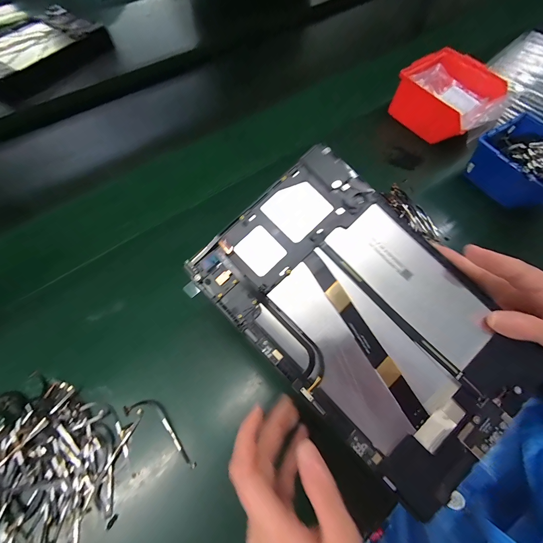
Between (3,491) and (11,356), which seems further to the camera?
(11,356)

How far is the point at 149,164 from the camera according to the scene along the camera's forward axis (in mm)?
470

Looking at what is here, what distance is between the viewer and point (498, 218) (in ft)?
1.232

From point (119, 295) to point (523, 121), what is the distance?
644 mm

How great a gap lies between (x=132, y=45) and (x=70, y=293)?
110.9 centimetres

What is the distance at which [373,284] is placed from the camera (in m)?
0.212

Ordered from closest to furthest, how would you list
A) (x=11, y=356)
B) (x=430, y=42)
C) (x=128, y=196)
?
(x=11, y=356)
(x=128, y=196)
(x=430, y=42)

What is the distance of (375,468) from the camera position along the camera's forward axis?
0.186 m

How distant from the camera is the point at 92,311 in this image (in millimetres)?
405

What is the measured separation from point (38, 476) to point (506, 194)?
59.8 cm

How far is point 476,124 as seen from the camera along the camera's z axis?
38.2 centimetres

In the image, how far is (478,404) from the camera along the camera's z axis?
0.634 feet

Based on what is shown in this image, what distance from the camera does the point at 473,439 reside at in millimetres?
189

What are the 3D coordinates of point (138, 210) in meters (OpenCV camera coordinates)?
(-0.229, -0.106, 0.475)

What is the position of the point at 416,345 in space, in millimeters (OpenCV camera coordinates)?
(107, 54, 203)

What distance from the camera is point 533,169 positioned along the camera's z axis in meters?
0.339

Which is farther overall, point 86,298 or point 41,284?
point 41,284

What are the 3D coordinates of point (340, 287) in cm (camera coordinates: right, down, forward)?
(5.3, 1.2, 21.2)

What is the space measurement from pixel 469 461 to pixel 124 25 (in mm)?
1435

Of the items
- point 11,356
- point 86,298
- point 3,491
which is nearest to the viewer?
point 3,491

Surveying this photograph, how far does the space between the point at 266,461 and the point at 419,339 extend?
0.453 feet

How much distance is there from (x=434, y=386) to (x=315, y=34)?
1100 mm

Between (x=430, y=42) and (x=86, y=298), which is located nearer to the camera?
(x=86, y=298)
